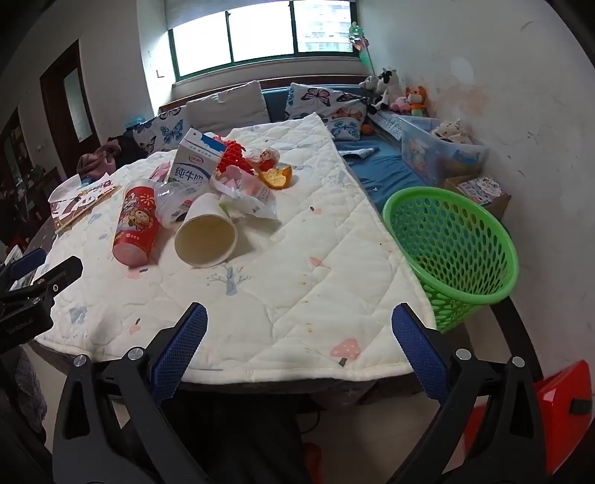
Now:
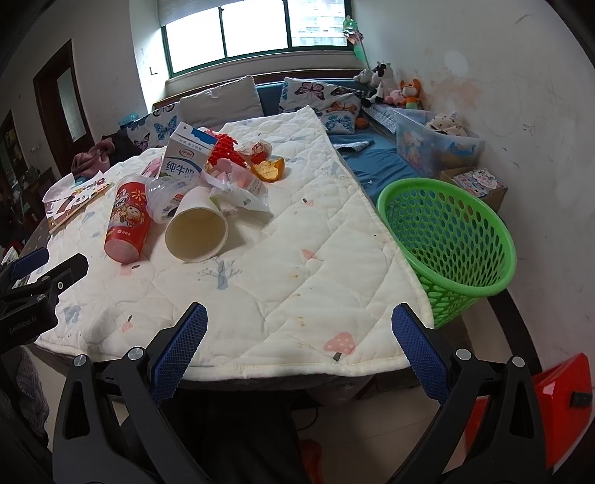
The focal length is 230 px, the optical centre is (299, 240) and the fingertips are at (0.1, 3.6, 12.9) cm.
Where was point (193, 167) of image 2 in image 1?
[202, 173]
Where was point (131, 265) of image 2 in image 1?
[139, 268]
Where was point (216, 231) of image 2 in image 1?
[225, 238]
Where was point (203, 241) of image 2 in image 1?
[212, 247]
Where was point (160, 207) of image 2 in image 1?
[168, 212]
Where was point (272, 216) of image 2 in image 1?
[280, 223]
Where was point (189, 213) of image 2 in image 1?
[199, 219]
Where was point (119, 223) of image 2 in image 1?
[128, 227]
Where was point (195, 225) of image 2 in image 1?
[203, 231]
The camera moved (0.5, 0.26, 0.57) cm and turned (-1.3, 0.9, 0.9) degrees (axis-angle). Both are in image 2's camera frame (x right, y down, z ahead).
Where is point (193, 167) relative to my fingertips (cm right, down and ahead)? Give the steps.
Same point in image 1: (202, 173)
Lens distortion: too large to triangulate
Depth by eye: about 28.8 cm
Right of the camera: about -14.9 cm
Down from the camera: about -10.3 cm
From the fingertips = (right, down, depth) - fingertips = (-14.9, -10.3, 28.8) - (0.1, 3.6, 12.9) = (-15.0, -13.9, 15.9) cm
Would the fingertips close on that exact spot? no
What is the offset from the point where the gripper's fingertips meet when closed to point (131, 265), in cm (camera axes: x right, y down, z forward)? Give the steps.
Same point in image 1: (139, 268)
Lens distortion: too large to triangulate
Depth by eye: about 25.5 cm
Right of the camera: about -23.2 cm
Down from the camera: about 3.5 cm
From the fingertips = (right, down, depth) - fingertips = (-23.2, 3.5, 25.5) - (0.1, 3.6, 12.9) = (-23.3, -0.1, 12.6) cm
Would the fingertips close on that exact spot? no
